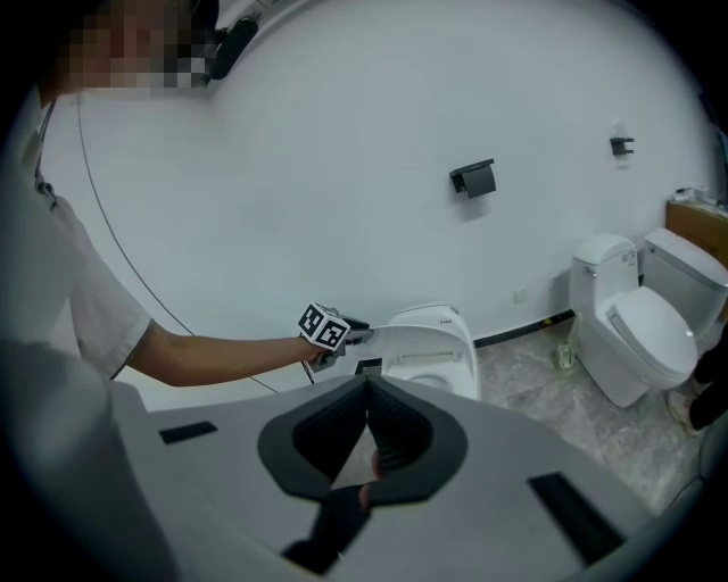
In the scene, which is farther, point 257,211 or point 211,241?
point 257,211

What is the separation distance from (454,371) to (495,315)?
58.2 centimetres

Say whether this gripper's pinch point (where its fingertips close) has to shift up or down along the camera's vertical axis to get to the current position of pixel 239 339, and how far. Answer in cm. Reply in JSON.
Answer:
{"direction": "down", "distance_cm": 15.0}

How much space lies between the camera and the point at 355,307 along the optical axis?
1116mm

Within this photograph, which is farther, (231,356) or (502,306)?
(502,306)

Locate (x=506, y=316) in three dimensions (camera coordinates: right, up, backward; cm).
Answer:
(86.9, -15.0, -88.7)

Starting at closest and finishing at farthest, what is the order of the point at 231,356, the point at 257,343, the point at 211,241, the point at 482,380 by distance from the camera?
the point at 231,356 < the point at 257,343 < the point at 211,241 < the point at 482,380

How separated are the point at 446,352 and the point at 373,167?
0.887m

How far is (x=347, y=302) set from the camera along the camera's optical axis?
111.3cm

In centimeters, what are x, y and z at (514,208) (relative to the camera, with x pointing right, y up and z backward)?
(70.2, 39.8, -61.6)

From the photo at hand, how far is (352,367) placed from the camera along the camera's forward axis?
1.313 metres

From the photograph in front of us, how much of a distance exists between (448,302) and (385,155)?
0.840m

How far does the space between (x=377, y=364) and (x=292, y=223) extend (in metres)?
1.206

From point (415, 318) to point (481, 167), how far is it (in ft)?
2.251

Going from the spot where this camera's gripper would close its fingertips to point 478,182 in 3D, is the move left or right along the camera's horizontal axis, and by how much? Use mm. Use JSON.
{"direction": "right", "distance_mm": 453}

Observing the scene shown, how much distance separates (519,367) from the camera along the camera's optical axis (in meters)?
0.781

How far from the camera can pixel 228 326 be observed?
599 millimetres

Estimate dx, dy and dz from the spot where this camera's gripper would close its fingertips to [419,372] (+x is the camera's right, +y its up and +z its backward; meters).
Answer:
(0.222, -0.274, -0.542)

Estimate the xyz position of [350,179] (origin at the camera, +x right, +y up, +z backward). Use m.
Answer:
(-0.075, 0.549, -0.741)

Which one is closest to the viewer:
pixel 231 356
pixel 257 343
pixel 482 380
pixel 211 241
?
pixel 231 356

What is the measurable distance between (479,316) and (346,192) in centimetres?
103.2

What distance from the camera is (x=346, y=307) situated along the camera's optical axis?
113.3 cm

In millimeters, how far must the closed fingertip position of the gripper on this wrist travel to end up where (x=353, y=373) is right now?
1333

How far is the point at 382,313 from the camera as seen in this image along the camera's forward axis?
1087 millimetres

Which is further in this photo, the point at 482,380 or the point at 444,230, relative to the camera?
the point at 482,380

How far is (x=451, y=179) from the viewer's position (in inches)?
25.25

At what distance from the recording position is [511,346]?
0.921 m
